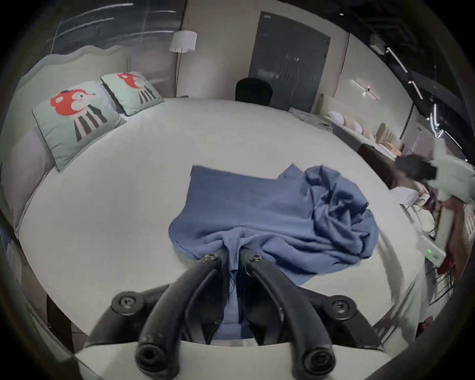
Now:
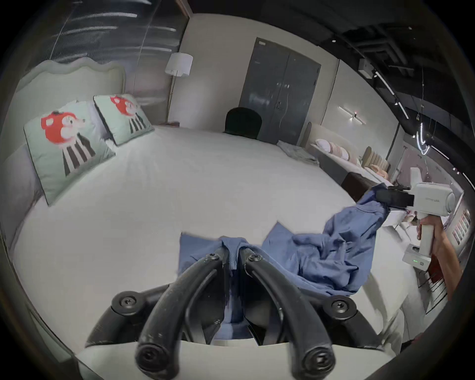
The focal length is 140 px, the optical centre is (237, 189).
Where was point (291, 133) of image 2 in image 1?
[303, 105]
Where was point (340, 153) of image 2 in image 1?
[354, 127]
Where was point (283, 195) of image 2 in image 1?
[297, 147]
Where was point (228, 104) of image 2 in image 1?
[237, 75]
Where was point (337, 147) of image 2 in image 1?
[351, 120]
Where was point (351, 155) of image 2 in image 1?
[364, 129]
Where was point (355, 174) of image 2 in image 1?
[369, 146]
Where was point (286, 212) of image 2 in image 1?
[301, 160]
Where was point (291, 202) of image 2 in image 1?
[305, 153]
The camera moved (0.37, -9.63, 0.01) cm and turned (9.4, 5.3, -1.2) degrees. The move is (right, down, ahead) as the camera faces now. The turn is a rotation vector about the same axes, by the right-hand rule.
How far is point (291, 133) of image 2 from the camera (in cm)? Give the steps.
Same point in image 1: (303, 105)
Lens distortion: too large to triangulate
Depth ≈ 273.9 cm
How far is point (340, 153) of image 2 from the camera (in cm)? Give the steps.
Same point in image 1: (354, 127)
Lens distortion: too large to triangulate
Depth ≈ 236.7 cm
